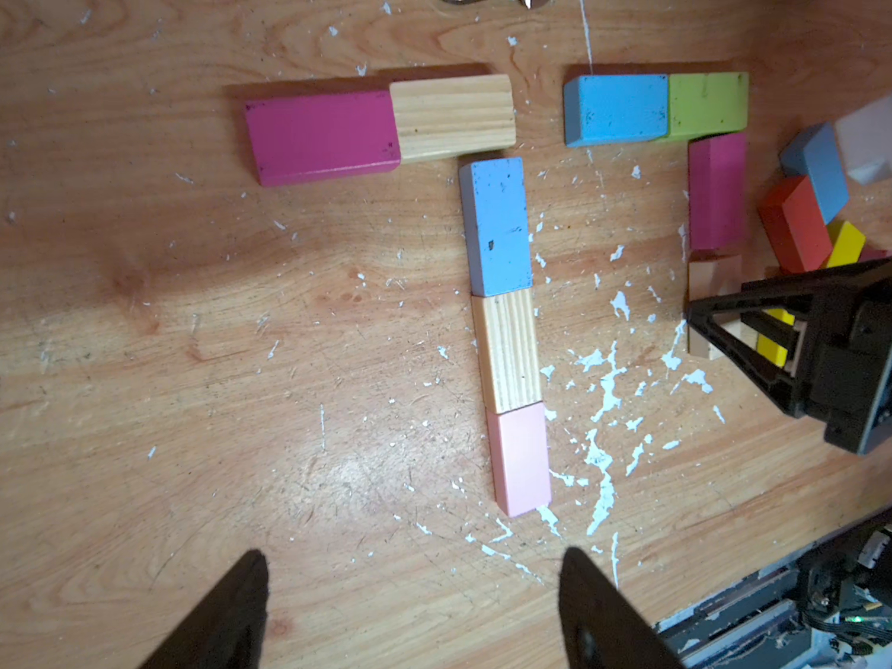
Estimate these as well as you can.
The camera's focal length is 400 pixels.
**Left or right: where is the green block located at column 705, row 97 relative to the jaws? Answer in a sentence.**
Compared with the jaws, the green block located at column 705, row 97 is off to the right.

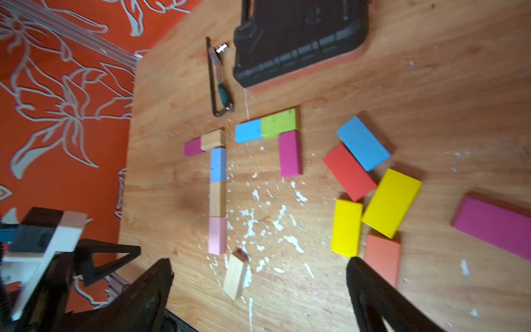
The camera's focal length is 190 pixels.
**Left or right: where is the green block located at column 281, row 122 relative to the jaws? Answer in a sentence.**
Compared with the jaws, the green block located at column 281, row 122 is off to the right.

